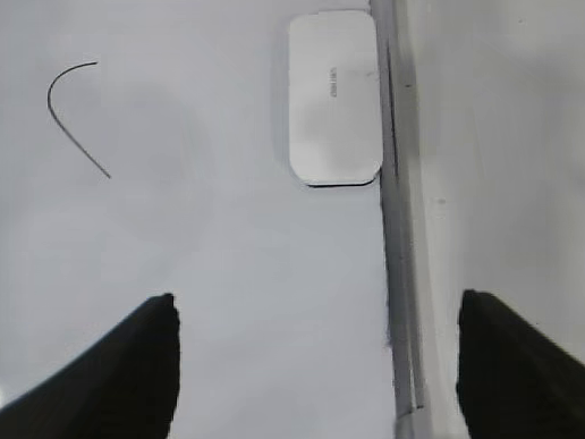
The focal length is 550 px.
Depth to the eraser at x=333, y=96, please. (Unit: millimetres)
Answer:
Estimated at 374 mm.
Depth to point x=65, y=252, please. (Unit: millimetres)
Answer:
Estimated at 395 mm.
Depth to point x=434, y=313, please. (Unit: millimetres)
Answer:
Estimated at 364 mm.
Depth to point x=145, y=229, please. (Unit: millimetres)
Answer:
Estimated at 395 mm.
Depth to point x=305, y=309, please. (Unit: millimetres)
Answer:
Estimated at 368 mm.
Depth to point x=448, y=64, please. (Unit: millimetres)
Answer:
Estimated at 418 mm.
